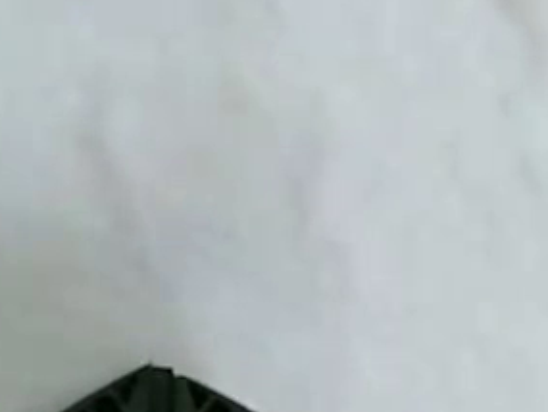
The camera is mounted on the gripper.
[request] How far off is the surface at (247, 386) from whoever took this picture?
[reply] 12.2 centimetres
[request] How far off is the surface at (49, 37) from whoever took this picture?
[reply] 11.7 centimetres
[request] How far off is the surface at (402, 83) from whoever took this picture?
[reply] 11.9 centimetres
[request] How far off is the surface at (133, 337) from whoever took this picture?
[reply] 12.1 centimetres
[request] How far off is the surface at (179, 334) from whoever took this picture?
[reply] 12.2 centimetres
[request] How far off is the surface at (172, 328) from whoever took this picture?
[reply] 12.1 centimetres
